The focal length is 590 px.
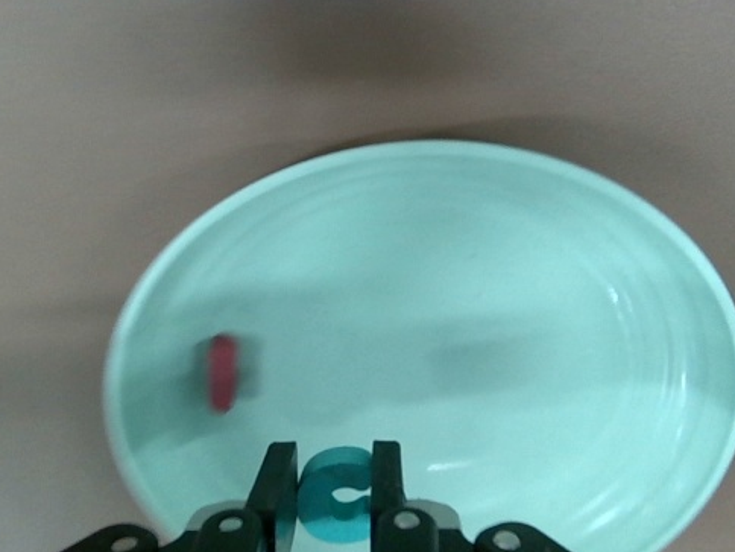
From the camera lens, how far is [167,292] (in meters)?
0.170

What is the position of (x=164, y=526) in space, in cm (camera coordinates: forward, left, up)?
(20.6, 7.0, -8.7)

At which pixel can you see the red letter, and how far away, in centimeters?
(222, 374), 19.5 centimeters

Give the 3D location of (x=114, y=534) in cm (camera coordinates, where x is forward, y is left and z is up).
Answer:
(11.1, 4.7, -4.8)

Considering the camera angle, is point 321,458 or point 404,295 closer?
point 321,458

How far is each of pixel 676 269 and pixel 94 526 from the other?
244 millimetres

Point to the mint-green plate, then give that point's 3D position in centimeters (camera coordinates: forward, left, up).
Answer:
(608, 263), at (17.7, -7.3, 0.4)

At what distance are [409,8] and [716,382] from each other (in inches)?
5.69

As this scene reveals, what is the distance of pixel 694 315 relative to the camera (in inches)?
6.85

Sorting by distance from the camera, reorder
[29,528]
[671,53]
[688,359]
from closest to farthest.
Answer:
1. [671,53]
2. [688,359]
3. [29,528]

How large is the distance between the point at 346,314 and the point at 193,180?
0.063m

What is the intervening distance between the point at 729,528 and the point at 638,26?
8.20 inches

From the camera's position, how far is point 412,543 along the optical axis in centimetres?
11.2

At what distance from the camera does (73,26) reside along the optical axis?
0.153m

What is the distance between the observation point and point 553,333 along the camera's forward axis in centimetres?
19.2

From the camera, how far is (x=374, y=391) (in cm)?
20.5

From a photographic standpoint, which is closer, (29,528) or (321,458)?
(321,458)

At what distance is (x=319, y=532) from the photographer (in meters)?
0.155

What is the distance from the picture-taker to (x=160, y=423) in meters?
0.196
